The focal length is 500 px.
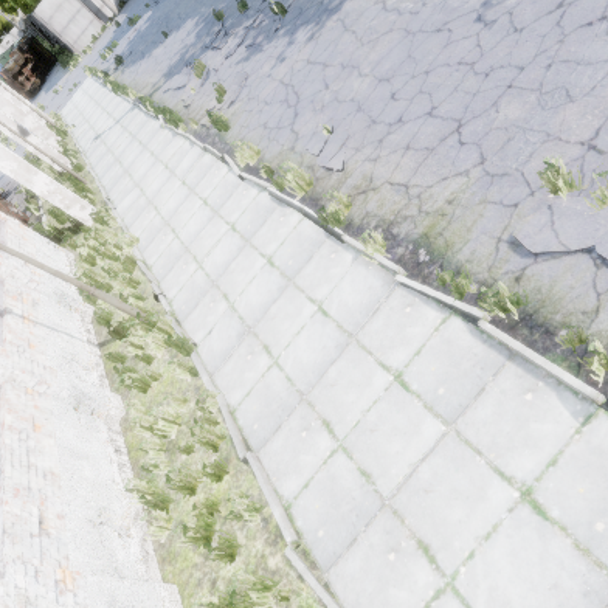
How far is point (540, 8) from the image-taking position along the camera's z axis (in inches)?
288

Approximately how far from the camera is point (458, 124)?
7.21 metres

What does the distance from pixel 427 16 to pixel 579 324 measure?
24.7ft

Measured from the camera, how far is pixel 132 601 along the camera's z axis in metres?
5.59

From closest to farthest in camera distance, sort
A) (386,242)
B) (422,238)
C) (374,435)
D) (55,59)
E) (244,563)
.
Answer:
(374,435) < (244,563) < (422,238) < (386,242) < (55,59)

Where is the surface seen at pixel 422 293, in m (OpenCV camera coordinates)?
(1.45, -0.11, 5.89)

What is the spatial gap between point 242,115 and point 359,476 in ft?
34.9

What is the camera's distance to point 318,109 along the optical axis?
1059cm

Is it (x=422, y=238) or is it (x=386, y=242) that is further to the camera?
(x=386, y=242)

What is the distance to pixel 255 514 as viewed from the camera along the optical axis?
5840 mm

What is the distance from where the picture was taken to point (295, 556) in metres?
5.02

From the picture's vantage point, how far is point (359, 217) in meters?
7.68

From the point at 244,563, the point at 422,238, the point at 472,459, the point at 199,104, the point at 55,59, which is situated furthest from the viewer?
the point at 55,59

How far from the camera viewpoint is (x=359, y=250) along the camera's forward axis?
7.23 m

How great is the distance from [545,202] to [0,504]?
7.14m

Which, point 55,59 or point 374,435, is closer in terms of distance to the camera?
point 374,435

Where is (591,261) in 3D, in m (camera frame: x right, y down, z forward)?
(2.85, -0.42, 4.62)

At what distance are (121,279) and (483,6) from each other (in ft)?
30.1

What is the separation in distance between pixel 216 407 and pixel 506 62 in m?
6.58

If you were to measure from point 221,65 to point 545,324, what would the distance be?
1518 centimetres

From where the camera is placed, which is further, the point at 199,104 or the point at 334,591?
the point at 199,104

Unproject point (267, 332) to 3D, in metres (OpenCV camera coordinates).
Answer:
(-0.51, 0.47, 7.75)

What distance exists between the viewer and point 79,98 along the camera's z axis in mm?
33503
